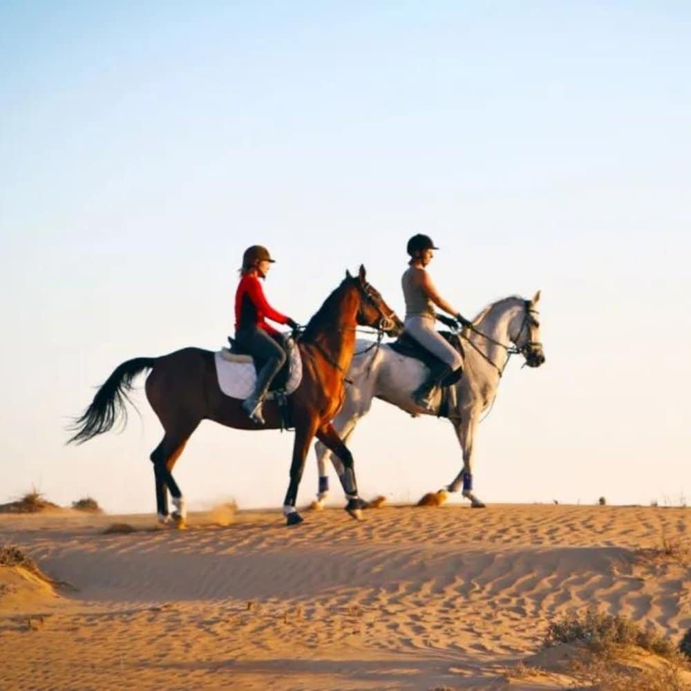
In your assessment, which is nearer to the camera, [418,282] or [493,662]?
[493,662]

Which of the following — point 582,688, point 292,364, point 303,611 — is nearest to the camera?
point 582,688

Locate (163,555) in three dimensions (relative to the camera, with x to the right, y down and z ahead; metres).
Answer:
(-2.05, 2.37, 20.17)

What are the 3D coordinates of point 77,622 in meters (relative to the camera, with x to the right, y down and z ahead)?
(-2.52, 2.61, 16.83)

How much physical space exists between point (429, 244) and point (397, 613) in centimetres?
665

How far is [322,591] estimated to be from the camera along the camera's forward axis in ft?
59.8

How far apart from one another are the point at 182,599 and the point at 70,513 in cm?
877

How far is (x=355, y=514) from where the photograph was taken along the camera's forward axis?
851 inches

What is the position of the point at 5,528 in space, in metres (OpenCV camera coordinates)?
(-4.40, 2.36, 23.12)

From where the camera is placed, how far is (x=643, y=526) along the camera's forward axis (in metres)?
21.0

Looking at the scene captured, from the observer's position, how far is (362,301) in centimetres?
2159

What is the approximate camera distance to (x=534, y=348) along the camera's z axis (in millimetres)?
23594

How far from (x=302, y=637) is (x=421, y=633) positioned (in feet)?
3.51

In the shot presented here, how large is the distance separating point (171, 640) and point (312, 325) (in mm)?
6548

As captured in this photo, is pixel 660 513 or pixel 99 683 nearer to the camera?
pixel 99 683

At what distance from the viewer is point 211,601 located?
1816 centimetres

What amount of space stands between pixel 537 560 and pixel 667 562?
1348 millimetres

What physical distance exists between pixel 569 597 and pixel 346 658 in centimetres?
388

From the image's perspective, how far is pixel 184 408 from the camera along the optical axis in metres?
21.1

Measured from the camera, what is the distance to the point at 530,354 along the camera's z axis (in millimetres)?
23609

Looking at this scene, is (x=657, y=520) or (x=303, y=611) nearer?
(x=303, y=611)

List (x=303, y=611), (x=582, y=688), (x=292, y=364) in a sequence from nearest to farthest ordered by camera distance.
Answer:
(x=582, y=688)
(x=303, y=611)
(x=292, y=364)

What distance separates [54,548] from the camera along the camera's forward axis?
21.2 metres
